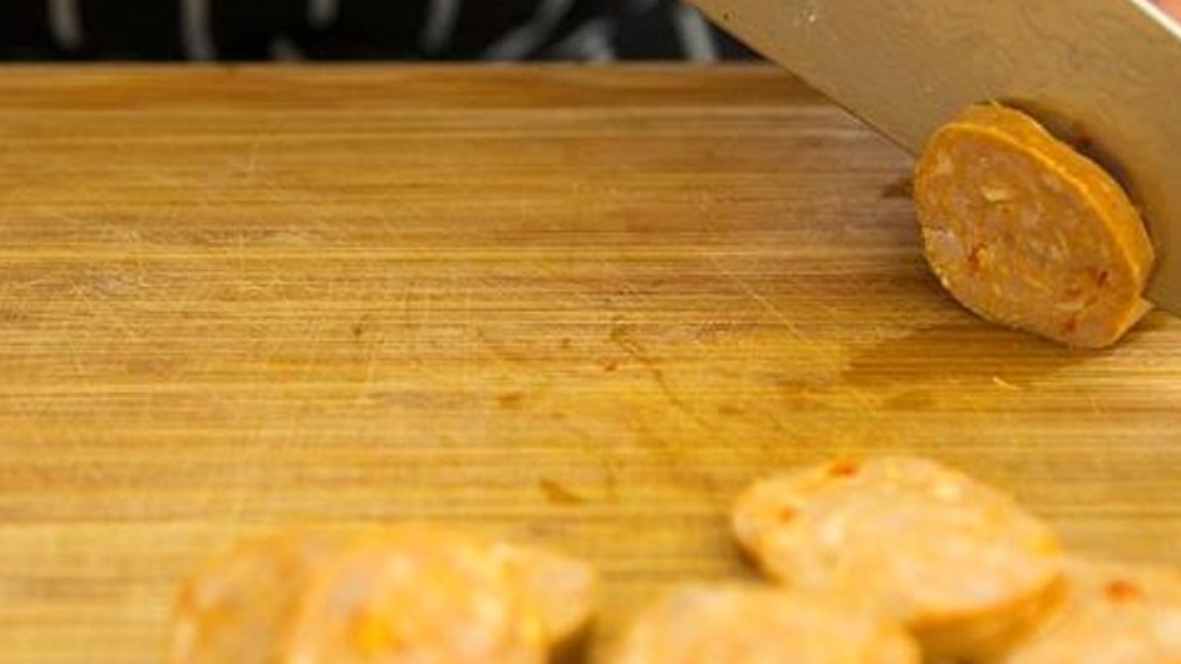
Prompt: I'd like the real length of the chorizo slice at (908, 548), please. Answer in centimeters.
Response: About 4.0 centimetres

